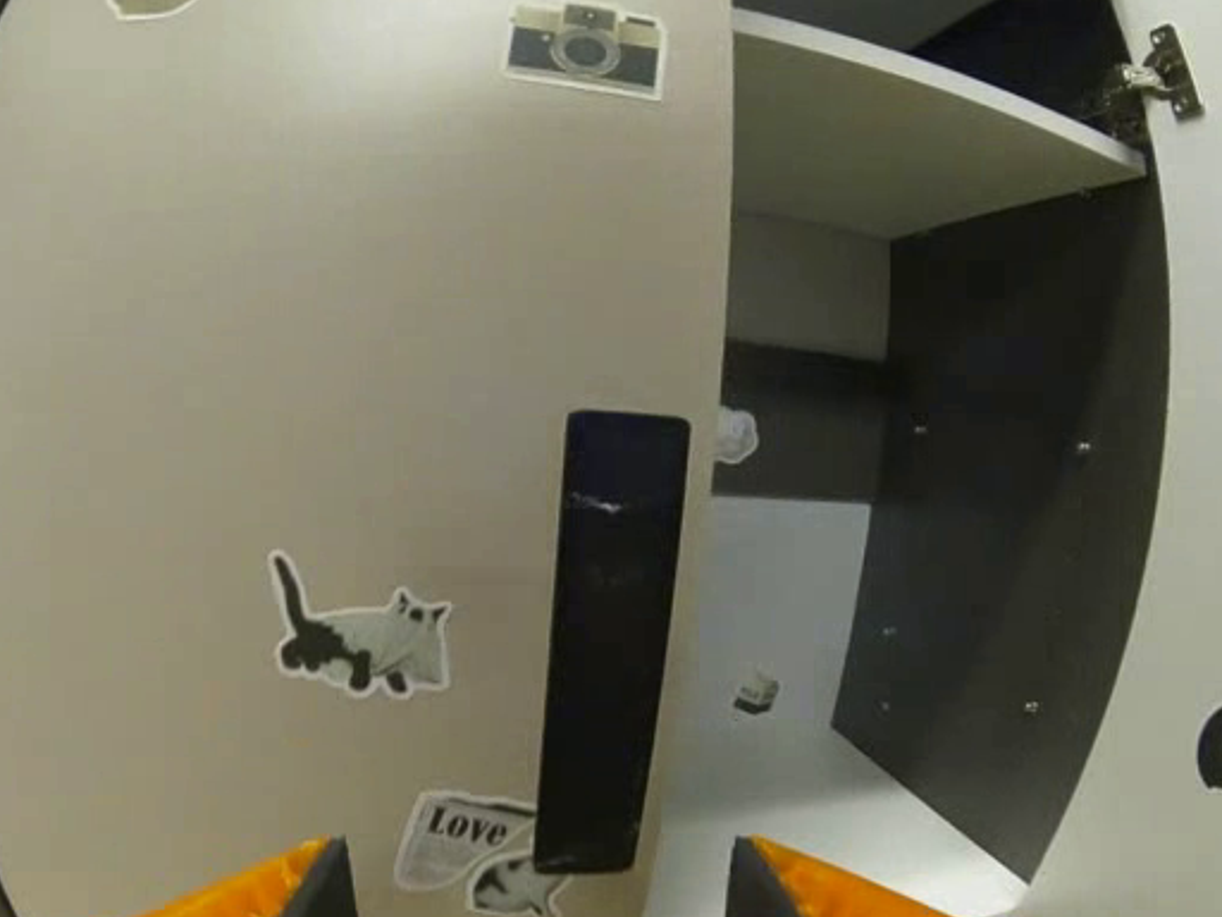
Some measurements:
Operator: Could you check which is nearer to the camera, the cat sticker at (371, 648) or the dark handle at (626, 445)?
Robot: The dark handle
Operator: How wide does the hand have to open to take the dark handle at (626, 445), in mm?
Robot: 28 mm
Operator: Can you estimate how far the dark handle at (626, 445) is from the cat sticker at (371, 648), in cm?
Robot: 9.5 cm
